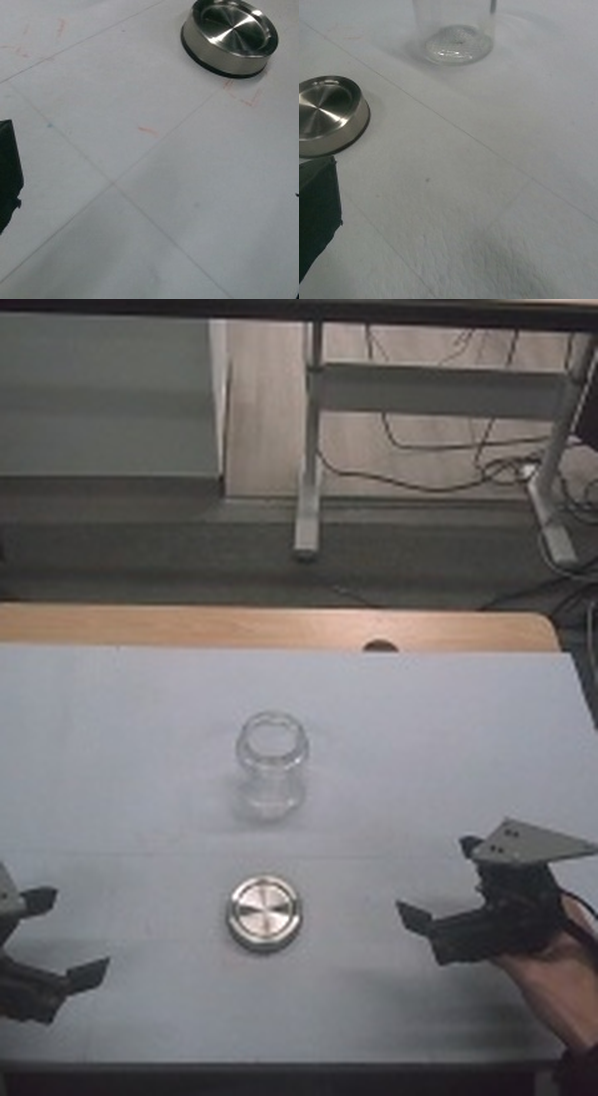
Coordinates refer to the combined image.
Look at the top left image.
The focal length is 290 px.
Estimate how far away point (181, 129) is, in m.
0.185
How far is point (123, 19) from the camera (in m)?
0.225
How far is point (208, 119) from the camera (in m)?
0.194
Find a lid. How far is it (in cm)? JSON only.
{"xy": [229, 36], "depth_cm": 21.2}
